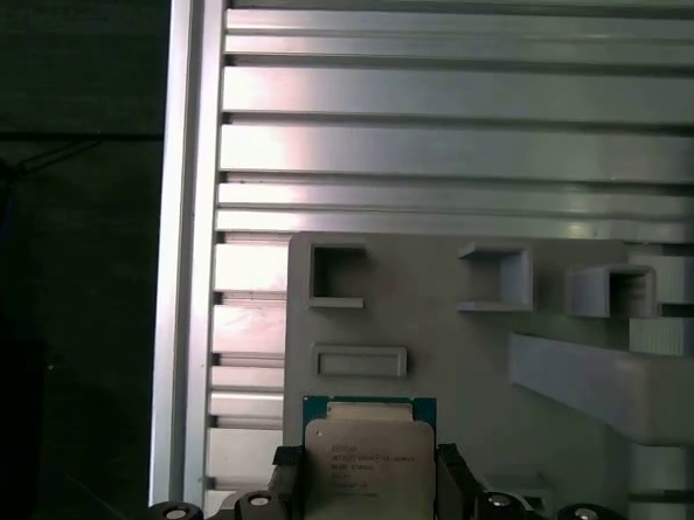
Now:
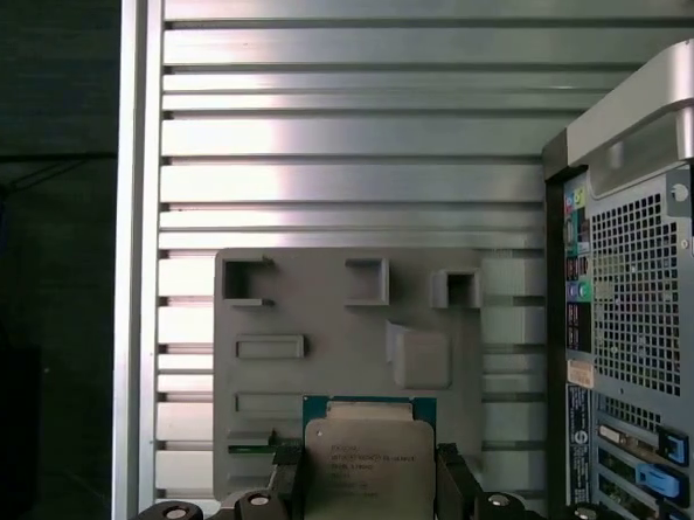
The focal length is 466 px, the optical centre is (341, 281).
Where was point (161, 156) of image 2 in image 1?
[221, 111]
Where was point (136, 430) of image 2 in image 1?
[180, 462]
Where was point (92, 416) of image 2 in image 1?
[99, 418]
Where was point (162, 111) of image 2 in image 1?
[224, 55]
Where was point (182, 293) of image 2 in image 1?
[241, 288]
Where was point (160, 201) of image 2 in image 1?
[219, 169]
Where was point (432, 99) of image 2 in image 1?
[570, 51]
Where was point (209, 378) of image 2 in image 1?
[277, 399]
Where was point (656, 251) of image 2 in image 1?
out of view
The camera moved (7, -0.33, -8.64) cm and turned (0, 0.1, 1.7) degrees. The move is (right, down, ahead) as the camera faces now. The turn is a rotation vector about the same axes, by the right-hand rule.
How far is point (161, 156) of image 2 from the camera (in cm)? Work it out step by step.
In image 1: (221, 111)
Lens distortion: small
Without the rotation = (221, 111) rotated by (0, -0.1, -1.7) degrees = (215, 115)
Shift in x = 215 - 161 = 54 px
Pixels from centre = 215 - 341 = -126 px
Depth = (focal length * move right - pixels from centre * move ahead) / shift = (466 * 7 - (-126) * (-8.64)) / 54 = (3262 - 1088.64) / 54 = 2173.36 / 54 = 40.2 cm
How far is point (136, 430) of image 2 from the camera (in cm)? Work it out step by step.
In image 1: (180, 462)
Lens distortion: small
Without the rotation = (180, 462) rotated by (0, -0.1, -1.7) degrees = (185, 467)
Shift in x = 185 - 136 = 49 px
Pixels from centre = 185 - 341 = -156 px
Depth = (focal length * move right - pixels from centre * move ahead) / shift = (466 * 7 - (-156) * (-8.64)) / 49 = (3262 - 1347.84) / 49 = 1914.16 / 49 = 39.1 cm
